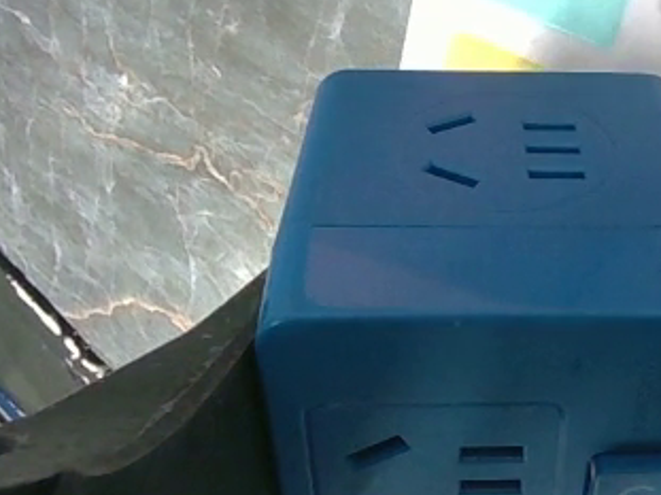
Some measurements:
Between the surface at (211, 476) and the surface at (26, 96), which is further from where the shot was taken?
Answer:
The surface at (26, 96)
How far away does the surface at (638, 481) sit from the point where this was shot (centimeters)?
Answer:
11.1 cm
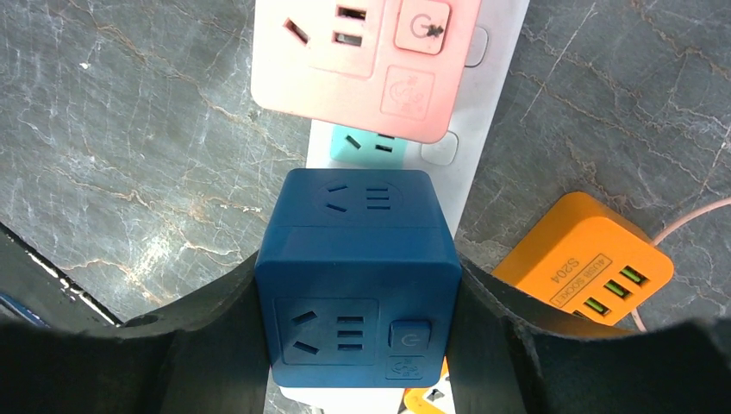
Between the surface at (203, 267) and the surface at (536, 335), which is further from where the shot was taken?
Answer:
The surface at (203, 267)
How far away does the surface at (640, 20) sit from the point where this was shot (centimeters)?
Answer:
15.6 cm
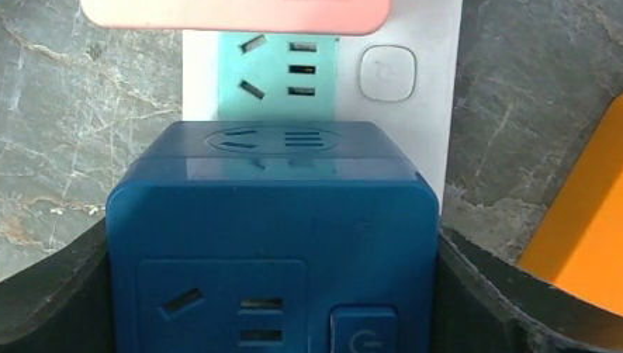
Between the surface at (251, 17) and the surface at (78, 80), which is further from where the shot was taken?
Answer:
The surface at (78, 80)
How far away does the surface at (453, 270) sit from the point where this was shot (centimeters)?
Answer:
10.5 cm
